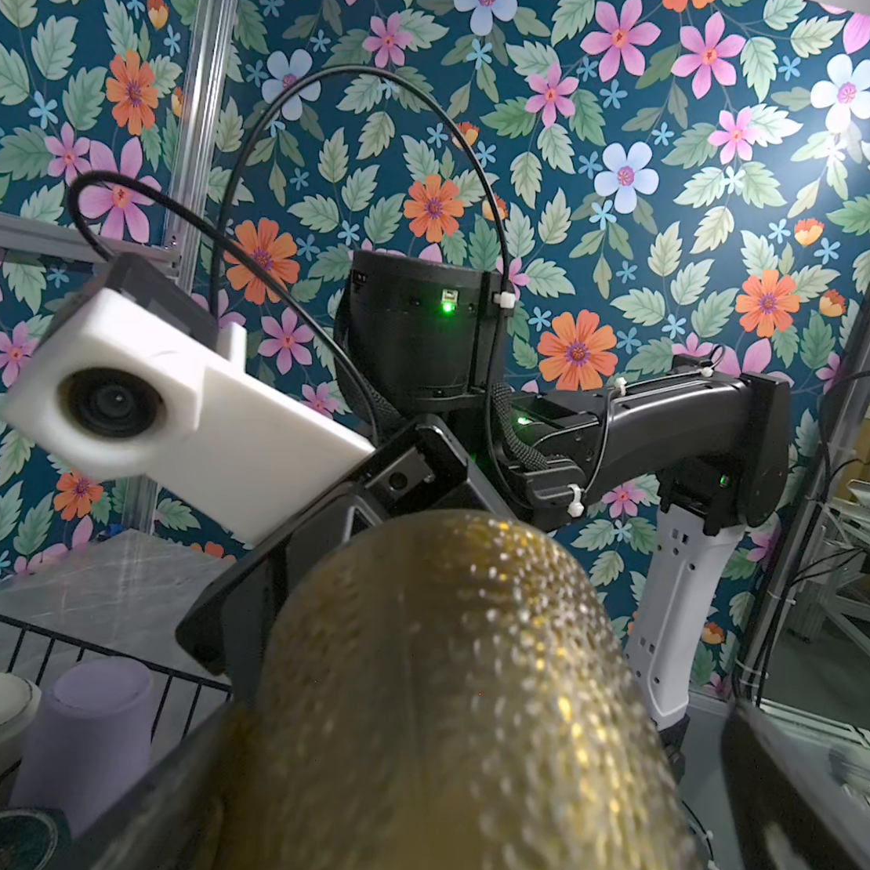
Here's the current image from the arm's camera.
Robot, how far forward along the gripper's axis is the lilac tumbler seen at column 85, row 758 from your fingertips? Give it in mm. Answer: ~143 millimetres
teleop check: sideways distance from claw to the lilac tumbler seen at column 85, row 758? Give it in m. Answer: 0.255 metres to the left
